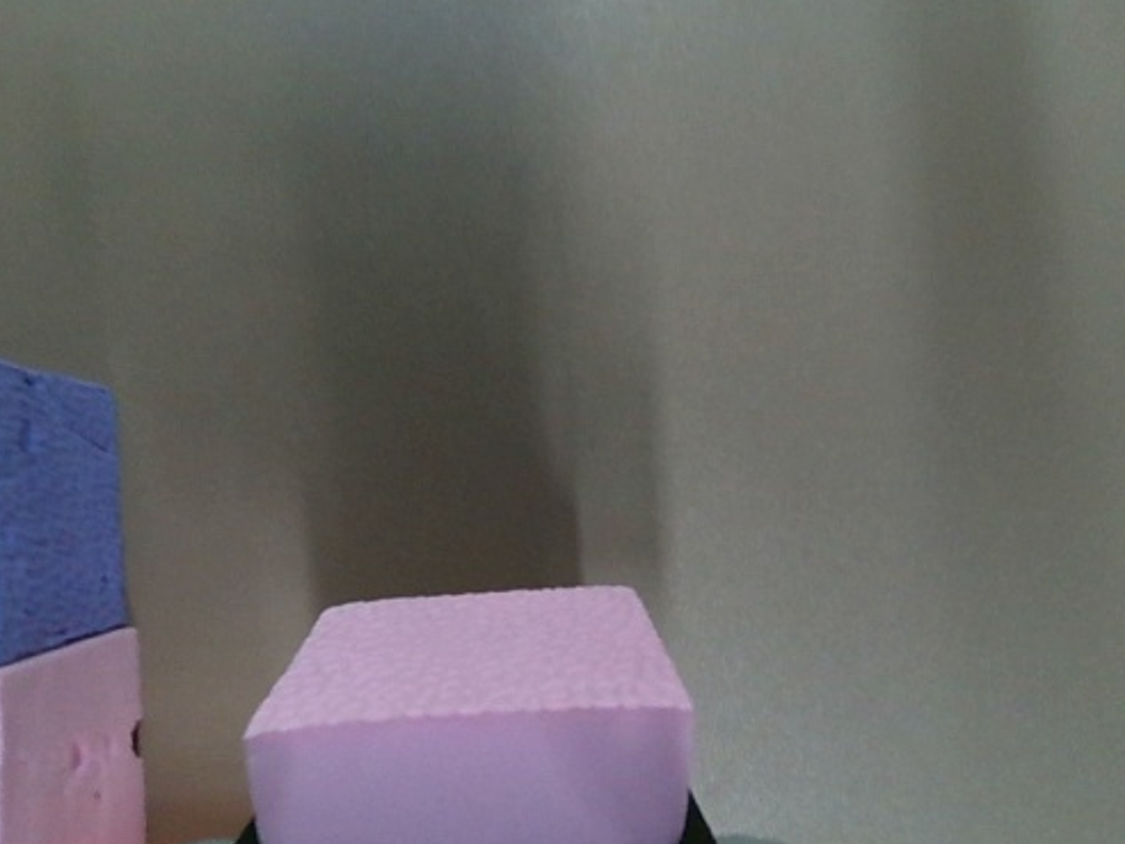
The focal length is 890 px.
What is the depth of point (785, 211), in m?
0.235
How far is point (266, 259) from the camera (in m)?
0.233
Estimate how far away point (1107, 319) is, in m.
0.234
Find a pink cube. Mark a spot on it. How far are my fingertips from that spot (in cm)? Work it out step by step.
Where the fingertips would meet: pixel (486, 781), depth: about 16.4 cm
Pink cube: pixel (472, 762), depth: about 11.4 cm
Ahead = object depth - fingertip depth = 11.4 - 16.4 = -5.0 cm
Right of the fingertips: about 0.1 cm
Down from the fingertips: about -2.0 cm
Total distance = sqrt(ahead^2 + right^2 + down^2) = sqrt((-5.0)^2 + 0.1^2 + (-2.0)^2) = 5.4 cm
